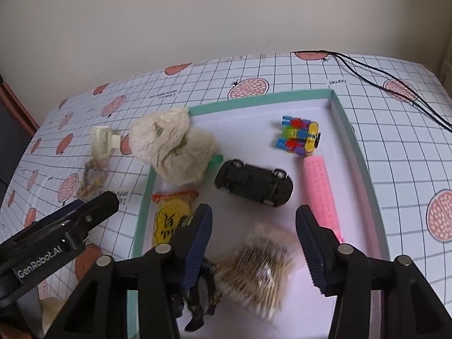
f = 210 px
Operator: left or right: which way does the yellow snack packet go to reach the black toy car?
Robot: right
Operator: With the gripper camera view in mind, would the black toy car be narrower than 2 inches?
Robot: yes
